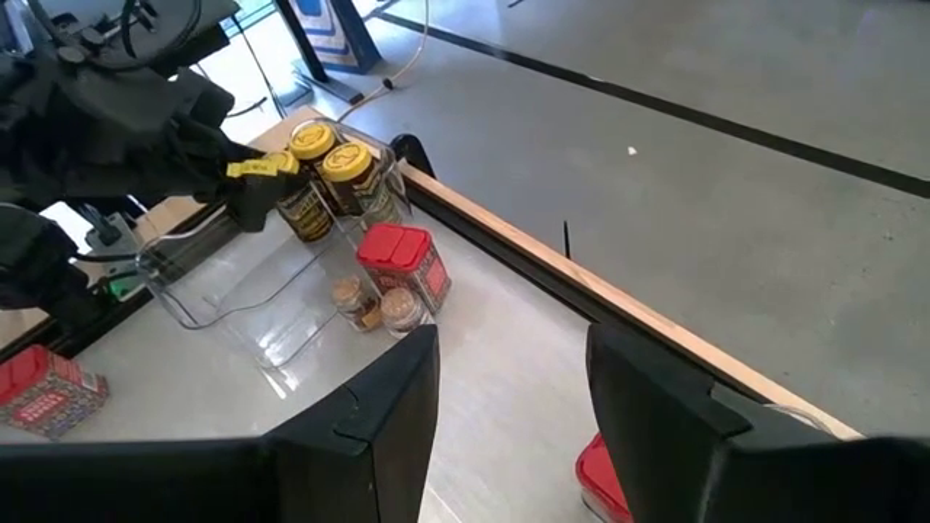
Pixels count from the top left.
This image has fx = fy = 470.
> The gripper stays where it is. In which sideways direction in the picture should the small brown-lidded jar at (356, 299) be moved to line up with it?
right
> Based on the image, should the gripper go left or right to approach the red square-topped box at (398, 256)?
left
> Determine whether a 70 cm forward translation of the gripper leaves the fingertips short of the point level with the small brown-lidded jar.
no
